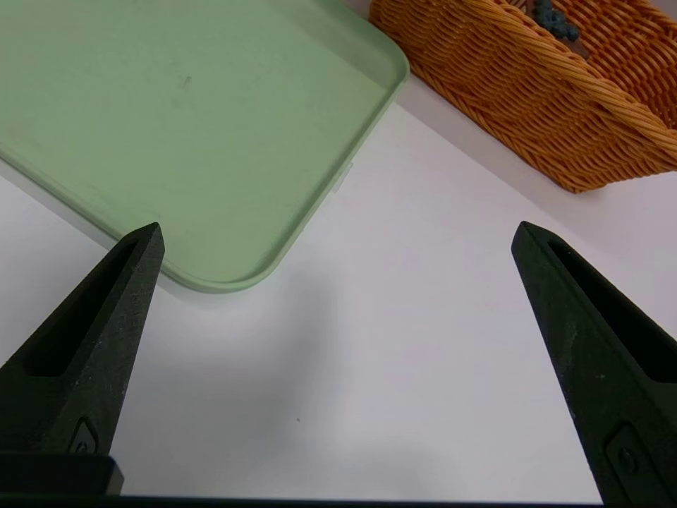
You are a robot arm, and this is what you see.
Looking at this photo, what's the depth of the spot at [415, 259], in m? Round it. The spot at [415, 259] sits about 0.28 m away.
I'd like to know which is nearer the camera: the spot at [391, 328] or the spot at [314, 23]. It looks like the spot at [391, 328] is nearer.
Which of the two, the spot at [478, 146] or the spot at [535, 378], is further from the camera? The spot at [478, 146] is farther.
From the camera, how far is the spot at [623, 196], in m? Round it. 0.42 m or so.
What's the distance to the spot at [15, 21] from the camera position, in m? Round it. Estimated at 0.23 m.
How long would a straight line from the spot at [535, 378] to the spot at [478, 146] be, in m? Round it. 0.18 m or so.
